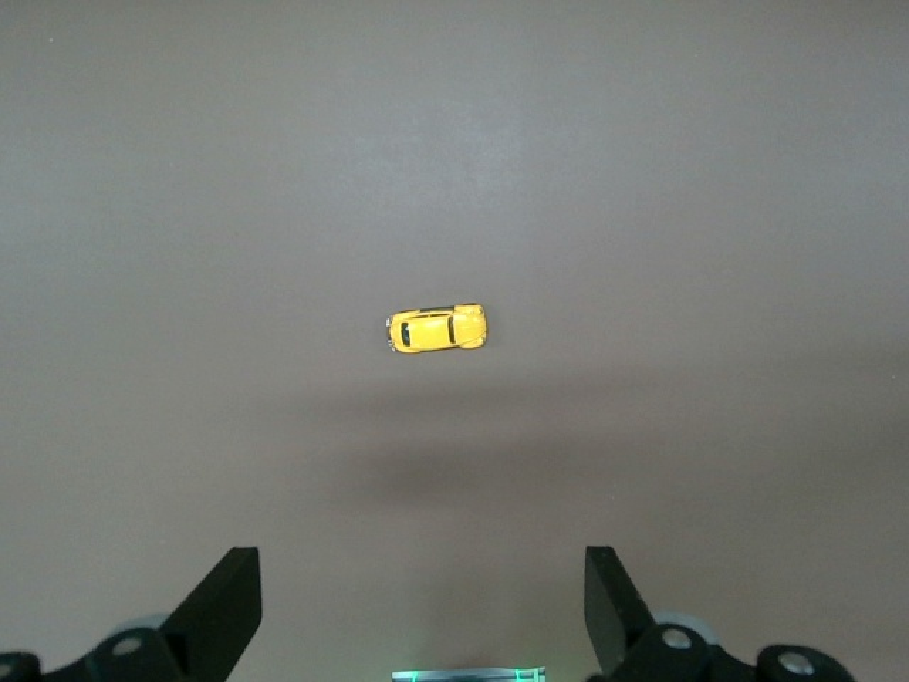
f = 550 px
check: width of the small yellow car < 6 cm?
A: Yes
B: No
A
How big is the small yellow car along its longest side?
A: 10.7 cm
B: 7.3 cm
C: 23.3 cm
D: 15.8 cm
A
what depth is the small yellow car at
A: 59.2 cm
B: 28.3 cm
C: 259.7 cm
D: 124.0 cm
A
